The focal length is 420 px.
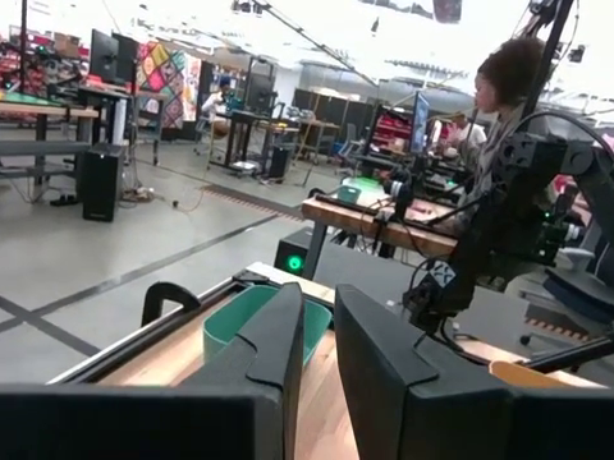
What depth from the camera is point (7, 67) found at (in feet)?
12.314

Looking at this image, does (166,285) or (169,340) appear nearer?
(169,340)

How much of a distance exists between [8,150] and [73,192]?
0.749 metres

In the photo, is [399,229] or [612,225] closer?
[612,225]

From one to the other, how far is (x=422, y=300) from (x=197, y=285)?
7.548 ft

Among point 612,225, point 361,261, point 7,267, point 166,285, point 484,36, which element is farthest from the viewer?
point 484,36

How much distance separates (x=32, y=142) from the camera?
3.392 meters

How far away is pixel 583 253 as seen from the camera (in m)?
2.956

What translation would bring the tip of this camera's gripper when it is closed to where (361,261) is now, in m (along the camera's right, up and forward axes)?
(0.221, -0.112, 1.646)

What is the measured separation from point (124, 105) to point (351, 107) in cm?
303.8

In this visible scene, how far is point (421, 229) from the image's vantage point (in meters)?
1.841

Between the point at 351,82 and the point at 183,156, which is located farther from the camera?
the point at 183,156

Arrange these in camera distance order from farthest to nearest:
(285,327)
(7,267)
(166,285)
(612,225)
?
(7,267), (166,285), (612,225), (285,327)

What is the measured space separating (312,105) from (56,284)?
445.6 centimetres

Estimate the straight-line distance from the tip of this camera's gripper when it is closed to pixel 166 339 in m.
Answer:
0.595

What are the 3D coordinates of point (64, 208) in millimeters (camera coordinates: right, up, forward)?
(-2200, 191, 3628)

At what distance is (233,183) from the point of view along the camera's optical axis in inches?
234.81

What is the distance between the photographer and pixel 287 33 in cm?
585.4

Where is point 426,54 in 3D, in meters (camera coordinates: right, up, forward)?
(1.586, 2.343, 5.607)

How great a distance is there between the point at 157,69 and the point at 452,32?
13.240 feet

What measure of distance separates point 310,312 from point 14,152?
142.48 inches

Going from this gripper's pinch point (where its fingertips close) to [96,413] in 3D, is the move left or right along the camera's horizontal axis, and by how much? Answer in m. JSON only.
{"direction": "left", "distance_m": 0.022}

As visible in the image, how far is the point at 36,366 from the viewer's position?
5.587ft

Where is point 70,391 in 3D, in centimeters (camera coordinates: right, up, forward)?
(-2.0, -1.4, 3.3)

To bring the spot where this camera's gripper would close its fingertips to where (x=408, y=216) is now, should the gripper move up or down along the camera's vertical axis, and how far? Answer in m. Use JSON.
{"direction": "up", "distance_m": 0.081}

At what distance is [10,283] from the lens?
228.6 centimetres

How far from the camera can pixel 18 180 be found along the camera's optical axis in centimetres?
392.1
